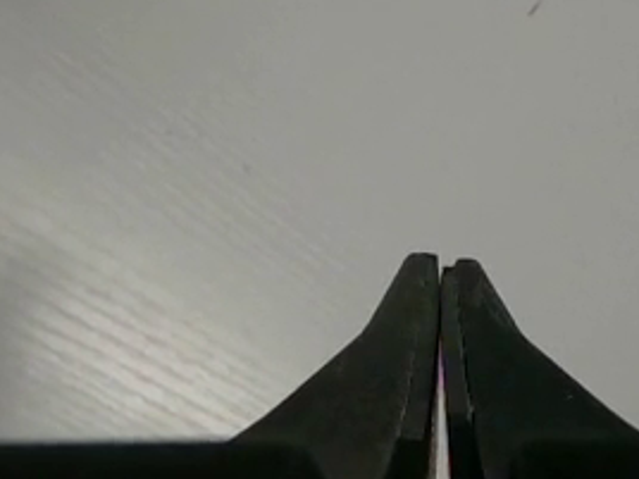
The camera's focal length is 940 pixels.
Input: How far off is the spot at pixel (456, 403) from whoever took this picture, in metres?
Output: 0.089
Input: What's the distance to the spot at pixel (22, 263) from the camera position, in metres?
Output: 0.310
Input: Using depth, how far is the spot at pixel (461, 206) from the spot at pixel (72, 22), in metres?
Output: 0.163
